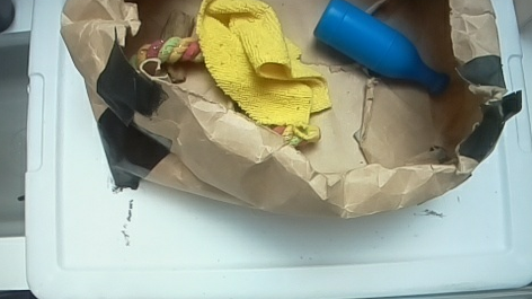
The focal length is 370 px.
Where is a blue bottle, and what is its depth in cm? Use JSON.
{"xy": [373, 44], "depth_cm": 26.3}
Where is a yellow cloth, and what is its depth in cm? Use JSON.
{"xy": [228, 44], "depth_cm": 26.5}
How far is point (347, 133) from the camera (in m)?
0.287
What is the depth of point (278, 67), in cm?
24.9
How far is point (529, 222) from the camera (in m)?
0.284
